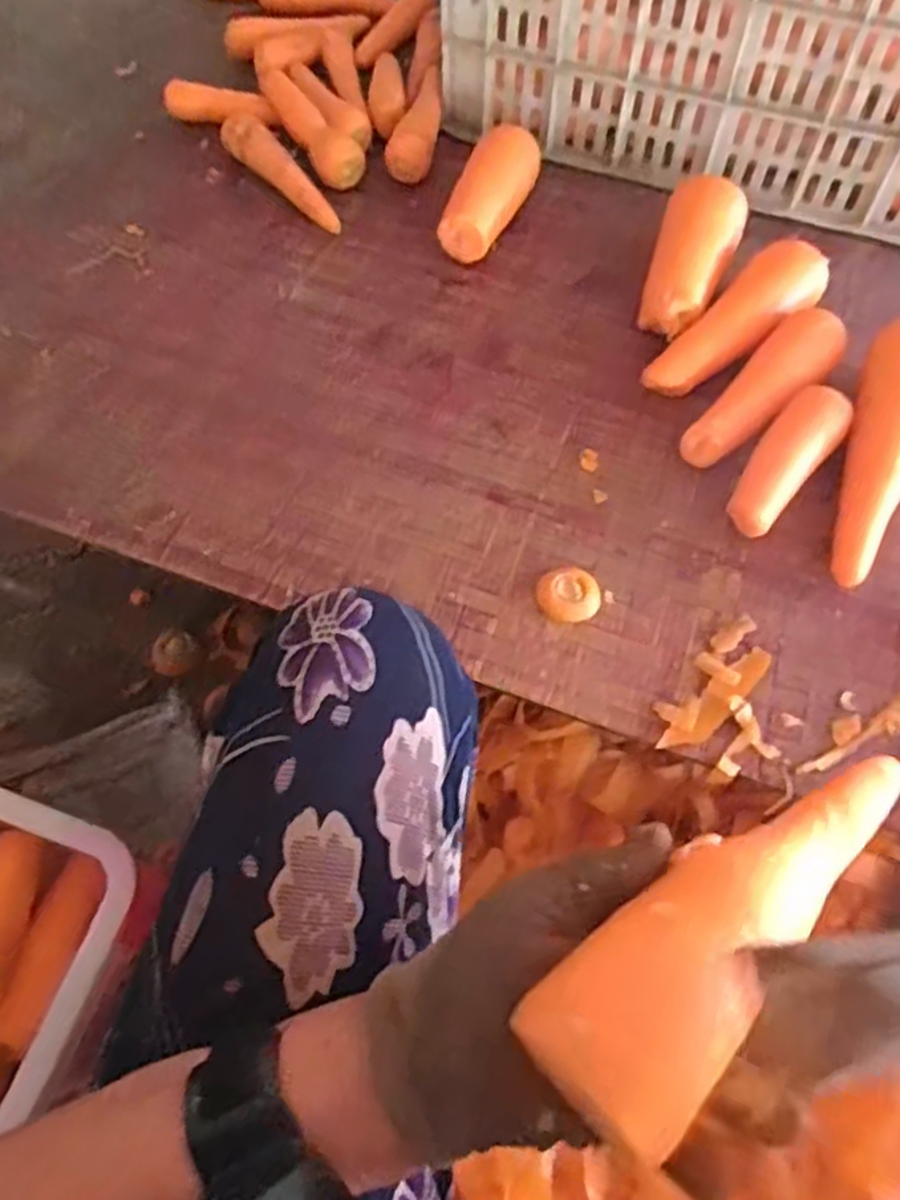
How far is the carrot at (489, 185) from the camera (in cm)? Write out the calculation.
Edges: (526, 129), (451, 258)
True span ≈ 12.0 cm
Span in pixels = √((526 − 451)² + (258 − 129)²) = 149 px
Focal length ≈ 820 px
Depth = focal length × true span ÷ span in pixels = 820 × 12.0 ÷ 149 = 66.0 cm
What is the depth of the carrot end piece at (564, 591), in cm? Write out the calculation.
Edges: (534, 595), (603, 595)
True span ≈ 4.2 cm
Span in pixels = 603 − 534 = 69 px
Depth = focal length × true span ÷ span in pixels = 820 × 4.2 ÷ 69 = 49.9 cm
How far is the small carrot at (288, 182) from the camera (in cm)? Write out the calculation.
Edges: (224, 119), (342, 229)
True span ≈ 13.4 cm
Span in pixels = √((342 − 224)² + (229 − 119)²) = 161 px
Depth = focal length × true span ÷ span in pixels = 820 × 13.4 ÷ 161 = 68.2 cm
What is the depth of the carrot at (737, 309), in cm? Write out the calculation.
Edges: (640, 382), (823, 252)
True span ≈ 16.3 cm
Span in pixels = √((823 − 640)² + (382 − 252)²) = 224 px
Depth = focal length × true span ÷ span in pixels = 820 × 16.3 ÷ 224 = 59.7 cm
